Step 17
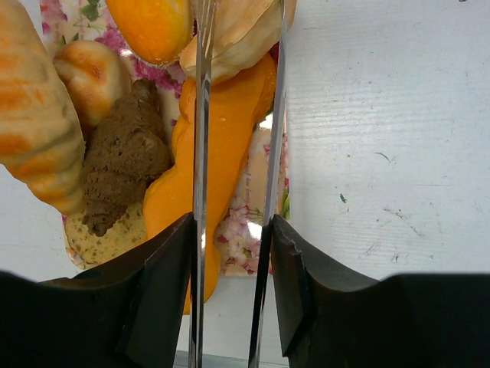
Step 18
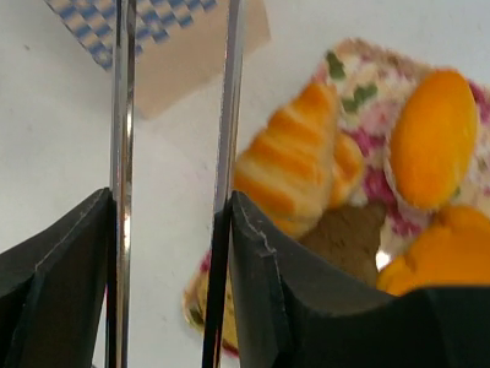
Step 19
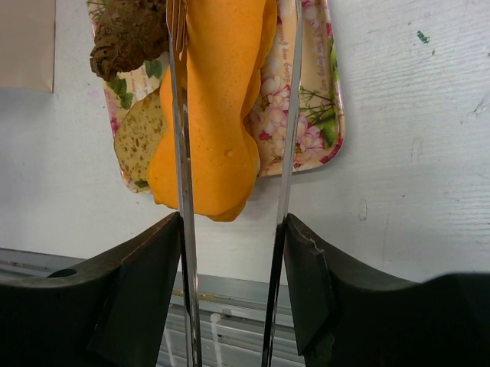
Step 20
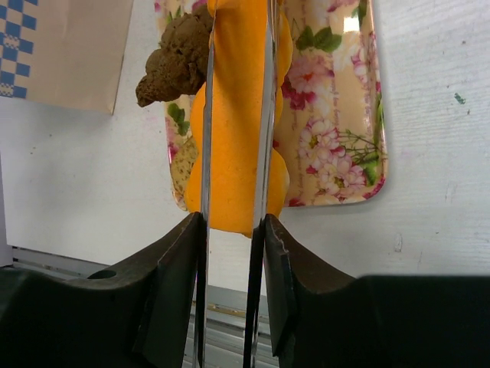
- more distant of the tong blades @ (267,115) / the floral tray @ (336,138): the floral tray
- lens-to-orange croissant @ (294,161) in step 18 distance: 339 mm
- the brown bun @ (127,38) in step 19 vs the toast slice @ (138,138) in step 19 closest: the brown bun
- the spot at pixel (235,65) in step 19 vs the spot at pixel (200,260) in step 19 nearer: the spot at pixel (235,65) in step 19
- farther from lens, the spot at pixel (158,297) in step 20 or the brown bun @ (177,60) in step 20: the brown bun @ (177,60) in step 20
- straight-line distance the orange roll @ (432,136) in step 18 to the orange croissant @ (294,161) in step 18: 110 mm
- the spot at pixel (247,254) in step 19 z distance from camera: 245 mm
